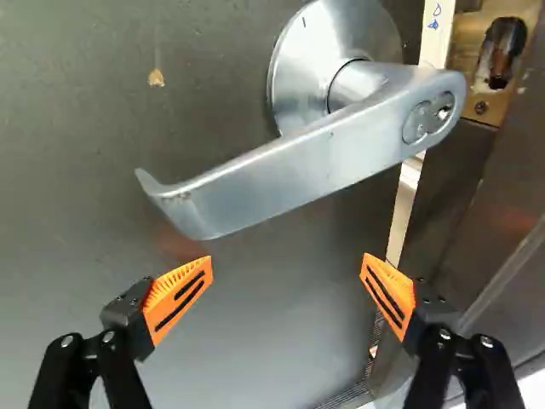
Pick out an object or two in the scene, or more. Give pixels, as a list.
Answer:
- handle [289,170]

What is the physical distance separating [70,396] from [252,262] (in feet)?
0.41

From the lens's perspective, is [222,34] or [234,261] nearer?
[222,34]

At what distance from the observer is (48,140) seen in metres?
0.11

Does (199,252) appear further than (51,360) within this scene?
Yes

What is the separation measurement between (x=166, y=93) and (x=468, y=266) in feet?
0.77

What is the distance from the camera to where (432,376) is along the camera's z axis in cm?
8.4

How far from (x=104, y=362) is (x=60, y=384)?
0.052 feet

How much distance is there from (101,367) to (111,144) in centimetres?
11.4

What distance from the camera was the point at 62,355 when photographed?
89 mm

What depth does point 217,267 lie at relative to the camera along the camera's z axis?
0.17m

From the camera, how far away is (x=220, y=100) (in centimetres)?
12.5

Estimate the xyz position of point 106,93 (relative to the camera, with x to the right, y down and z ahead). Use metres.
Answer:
(-0.093, -0.065, 0.107)

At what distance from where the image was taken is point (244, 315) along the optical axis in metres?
0.21

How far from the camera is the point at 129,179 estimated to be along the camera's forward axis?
128 millimetres

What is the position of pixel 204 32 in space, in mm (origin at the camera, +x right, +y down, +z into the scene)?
(-41, -99, 109)

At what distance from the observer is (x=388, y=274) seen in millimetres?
146

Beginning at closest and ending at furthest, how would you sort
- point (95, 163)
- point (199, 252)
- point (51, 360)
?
point (51, 360) < point (95, 163) < point (199, 252)
